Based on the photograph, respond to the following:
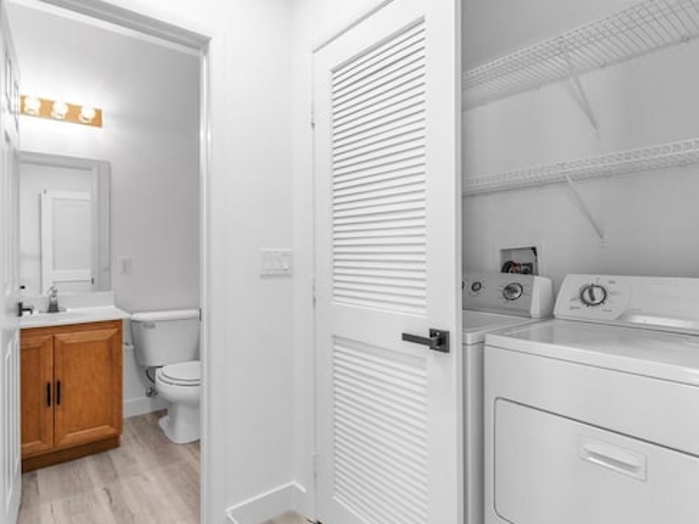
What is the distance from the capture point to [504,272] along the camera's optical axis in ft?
6.43

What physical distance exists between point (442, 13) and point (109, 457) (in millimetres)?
2823

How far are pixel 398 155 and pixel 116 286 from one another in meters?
2.50

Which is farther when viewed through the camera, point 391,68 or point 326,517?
point 326,517

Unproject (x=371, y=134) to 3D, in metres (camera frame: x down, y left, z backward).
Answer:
(-0.48, -0.08, -1.64)

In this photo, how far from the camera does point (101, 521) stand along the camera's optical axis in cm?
192

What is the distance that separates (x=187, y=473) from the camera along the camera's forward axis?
2.38m

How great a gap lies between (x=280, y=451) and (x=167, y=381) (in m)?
1.05

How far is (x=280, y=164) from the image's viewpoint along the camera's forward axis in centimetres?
201

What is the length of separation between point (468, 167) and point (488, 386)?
1.18 meters

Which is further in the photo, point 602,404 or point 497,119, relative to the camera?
point 497,119

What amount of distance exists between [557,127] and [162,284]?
9.26ft

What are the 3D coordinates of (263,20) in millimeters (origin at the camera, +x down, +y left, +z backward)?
(-1097, 394, -1973)

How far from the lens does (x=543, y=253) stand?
187cm

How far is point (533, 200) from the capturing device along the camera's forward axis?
6.26 ft

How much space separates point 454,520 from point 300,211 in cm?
132

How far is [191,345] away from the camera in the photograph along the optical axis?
316cm

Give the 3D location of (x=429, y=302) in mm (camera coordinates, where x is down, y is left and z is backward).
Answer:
(127, -253, -1419)

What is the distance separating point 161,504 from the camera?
81.4 inches

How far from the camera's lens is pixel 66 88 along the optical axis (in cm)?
290

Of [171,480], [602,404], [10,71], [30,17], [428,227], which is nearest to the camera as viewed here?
[602,404]

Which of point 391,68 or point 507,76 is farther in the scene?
point 507,76

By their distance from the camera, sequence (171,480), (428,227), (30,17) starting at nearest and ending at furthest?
(428,227), (171,480), (30,17)
